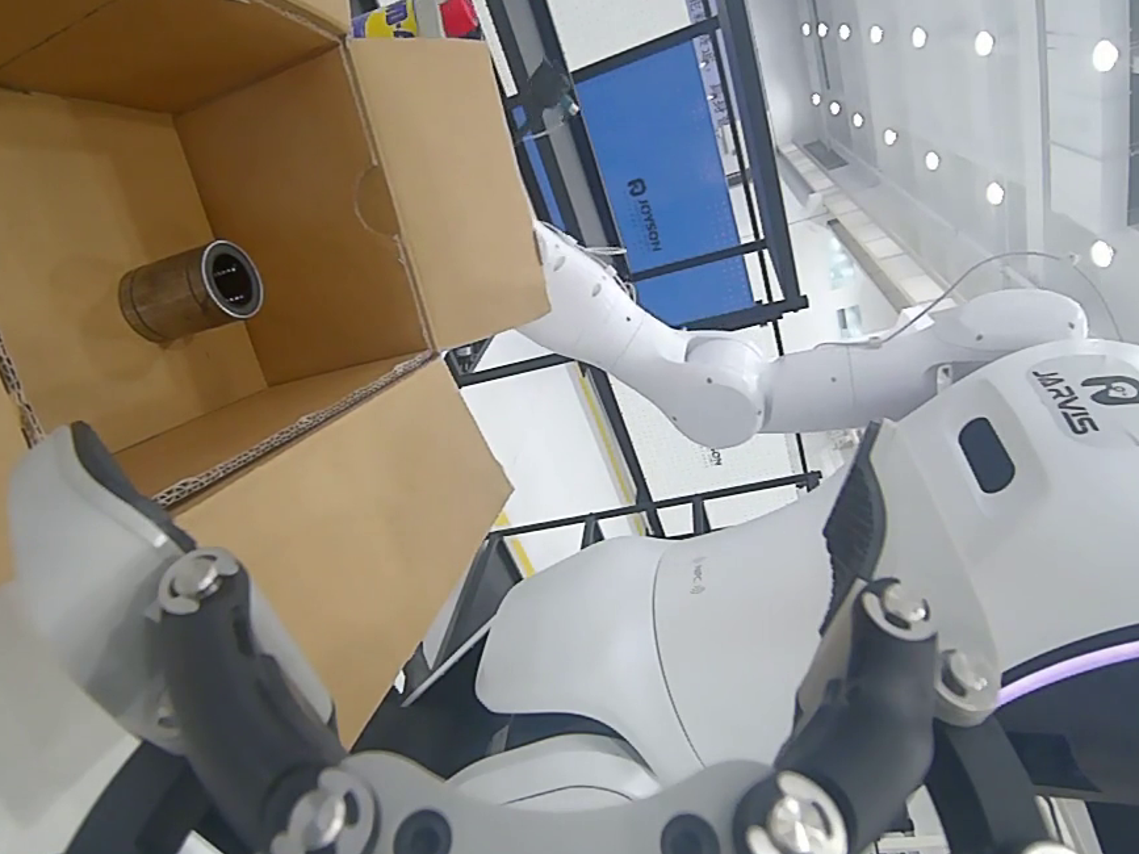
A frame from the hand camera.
Which of the red cap and the box is at the greater distance from the camera?
The red cap
Is the width of the labelled can at pixel x=212, y=285 above 3 cm? Write 1 for yes and 0 for no.
1
The labelled can at pixel x=212, y=285: how long? Roughly is fine.
8 cm
From where this photo was taken, how far away is the labelled can at pixel x=212, y=285? Roughly is fine.
38 cm
what is distance between the box at pixel x=54, y=49 and the labelled can at pixel x=212, y=285
Roughly is fine.
14 cm
